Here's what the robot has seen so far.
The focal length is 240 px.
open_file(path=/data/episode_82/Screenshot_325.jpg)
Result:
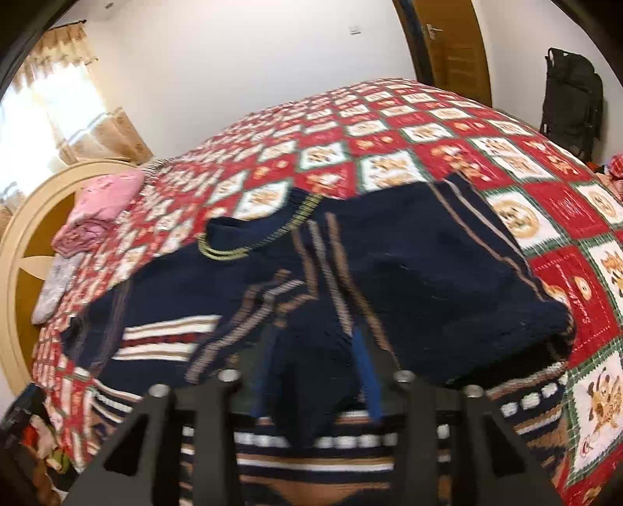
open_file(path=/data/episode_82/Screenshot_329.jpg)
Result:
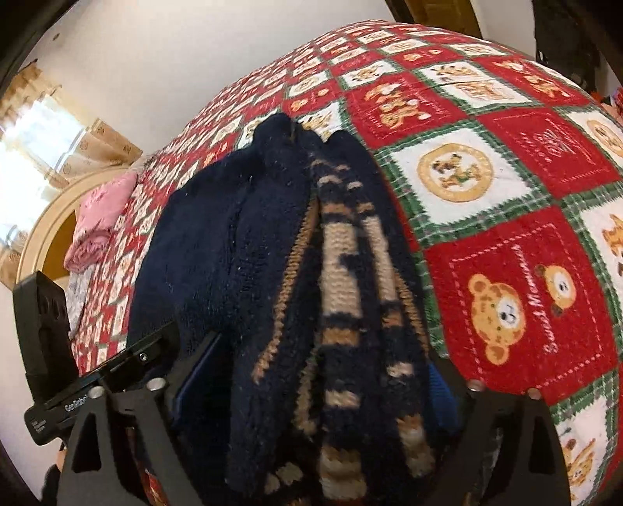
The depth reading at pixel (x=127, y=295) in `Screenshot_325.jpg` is 26.9 cm.
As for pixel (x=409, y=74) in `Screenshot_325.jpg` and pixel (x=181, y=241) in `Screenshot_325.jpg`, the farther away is pixel (x=409, y=74) in `Screenshot_325.jpg`.
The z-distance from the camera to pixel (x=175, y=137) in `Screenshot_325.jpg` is 174.3 cm.
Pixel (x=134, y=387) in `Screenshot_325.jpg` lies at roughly 16.1 cm from the camera.
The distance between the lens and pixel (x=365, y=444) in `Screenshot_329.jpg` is 6.1 cm.
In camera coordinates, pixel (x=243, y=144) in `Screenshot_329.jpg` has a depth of 32.1 cm.
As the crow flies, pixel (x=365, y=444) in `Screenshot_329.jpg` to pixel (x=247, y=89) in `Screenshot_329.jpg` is 90.4 cm.
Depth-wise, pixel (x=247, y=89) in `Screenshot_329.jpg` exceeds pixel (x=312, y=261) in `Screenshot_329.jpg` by 53.2 cm.
